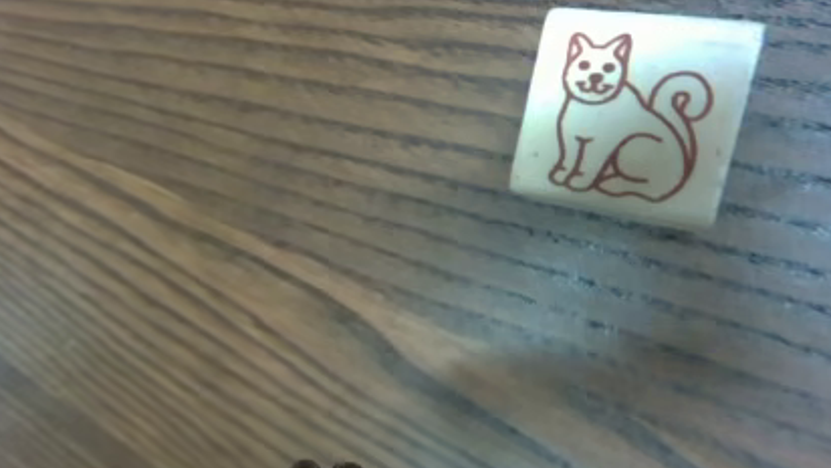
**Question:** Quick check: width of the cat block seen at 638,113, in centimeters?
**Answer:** 3.0 cm

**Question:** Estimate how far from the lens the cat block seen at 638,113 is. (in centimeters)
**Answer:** 9.6 cm

